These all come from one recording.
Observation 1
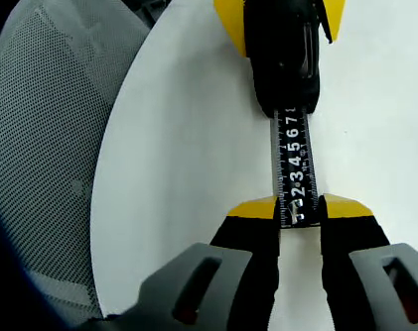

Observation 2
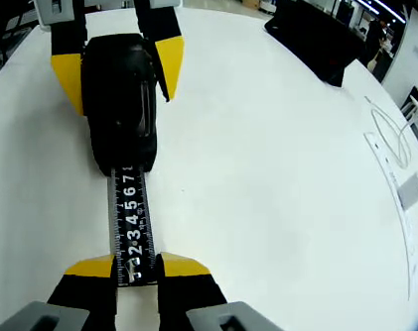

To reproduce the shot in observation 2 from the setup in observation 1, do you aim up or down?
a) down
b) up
b)
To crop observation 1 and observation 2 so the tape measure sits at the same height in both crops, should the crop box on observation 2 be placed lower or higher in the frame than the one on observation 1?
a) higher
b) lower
b)
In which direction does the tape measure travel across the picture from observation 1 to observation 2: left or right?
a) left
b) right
a)
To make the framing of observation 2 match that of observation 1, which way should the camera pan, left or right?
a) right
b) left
b)
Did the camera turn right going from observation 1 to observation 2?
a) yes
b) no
a)
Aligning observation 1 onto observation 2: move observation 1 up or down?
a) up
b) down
b)
